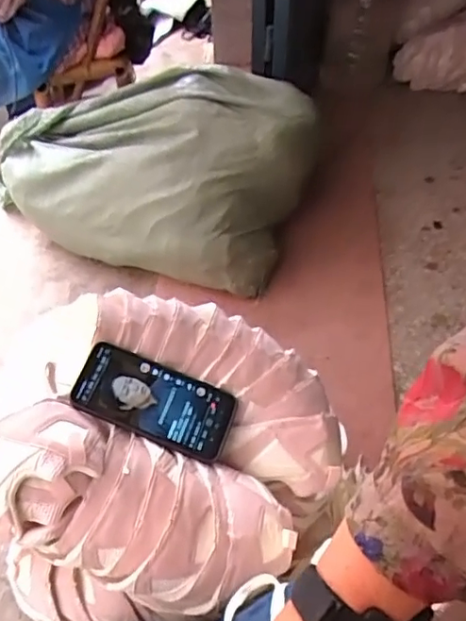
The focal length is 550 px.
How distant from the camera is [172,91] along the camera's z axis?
1209 millimetres

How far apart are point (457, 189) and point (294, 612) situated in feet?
4.838

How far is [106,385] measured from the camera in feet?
1.881

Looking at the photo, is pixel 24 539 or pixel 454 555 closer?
pixel 454 555

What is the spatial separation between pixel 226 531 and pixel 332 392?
2.131 feet

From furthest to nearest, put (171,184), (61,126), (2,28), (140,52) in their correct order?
(140,52)
(2,28)
(61,126)
(171,184)

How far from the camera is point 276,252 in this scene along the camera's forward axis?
1287mm

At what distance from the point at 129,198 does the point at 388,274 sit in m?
0.617

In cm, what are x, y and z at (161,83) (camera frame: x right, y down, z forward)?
(-16.0, -50.5, 123.7)

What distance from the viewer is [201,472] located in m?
0.550

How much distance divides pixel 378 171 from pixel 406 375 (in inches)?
25.89

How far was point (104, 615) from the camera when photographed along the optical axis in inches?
24.34

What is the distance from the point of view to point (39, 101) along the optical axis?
5.277 ft

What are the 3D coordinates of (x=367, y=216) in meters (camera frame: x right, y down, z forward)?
(0.343, -0.241, 1.470)

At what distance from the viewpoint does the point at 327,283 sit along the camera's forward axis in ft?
4.261

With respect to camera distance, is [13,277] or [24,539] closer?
[24,539]

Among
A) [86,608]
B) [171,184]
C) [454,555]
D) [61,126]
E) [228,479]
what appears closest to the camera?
[454,555]

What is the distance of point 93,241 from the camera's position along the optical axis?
1264mm

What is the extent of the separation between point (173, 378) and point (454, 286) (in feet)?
2.892

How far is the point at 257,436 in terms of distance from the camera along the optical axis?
1.984ft

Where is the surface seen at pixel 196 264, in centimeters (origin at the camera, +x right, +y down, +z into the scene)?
(-7.9, -9.6, 117.6)

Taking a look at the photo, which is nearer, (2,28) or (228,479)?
(228,479)

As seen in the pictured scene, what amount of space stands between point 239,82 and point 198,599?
1050 millimetres
